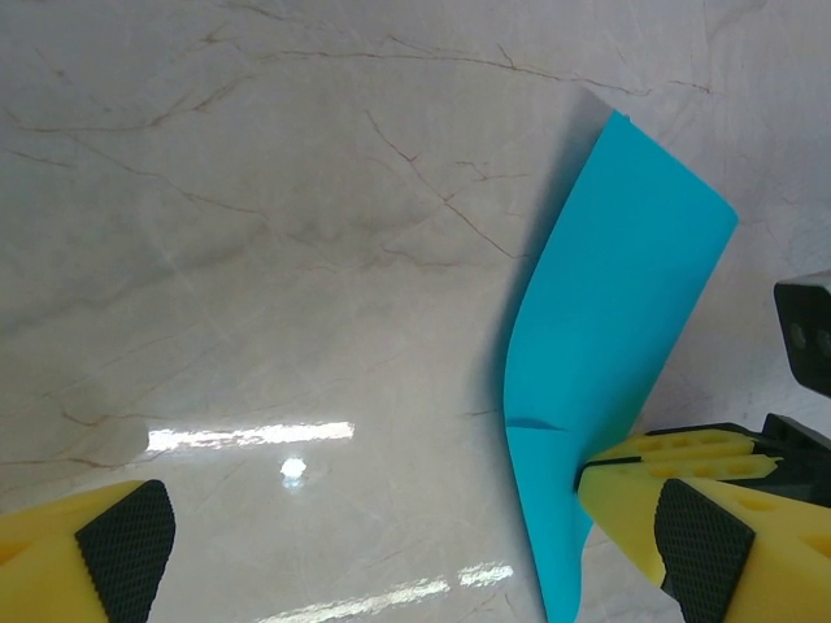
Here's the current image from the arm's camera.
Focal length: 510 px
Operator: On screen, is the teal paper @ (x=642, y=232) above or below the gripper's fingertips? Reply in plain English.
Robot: The teal paper @ (x=642, y=232) appears above the gripper's fingertips in the photo.
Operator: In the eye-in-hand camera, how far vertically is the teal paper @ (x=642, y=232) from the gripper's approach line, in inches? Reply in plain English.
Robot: That's 0.8 inches up, gripper frame.
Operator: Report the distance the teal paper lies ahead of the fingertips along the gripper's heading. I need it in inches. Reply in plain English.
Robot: That'd be 4.1 inches.
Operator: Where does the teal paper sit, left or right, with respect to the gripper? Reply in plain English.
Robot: That's right.
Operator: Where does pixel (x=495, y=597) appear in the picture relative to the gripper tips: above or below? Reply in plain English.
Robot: Pixel (x=495, y=597) appears below the gripper tips in the picture.
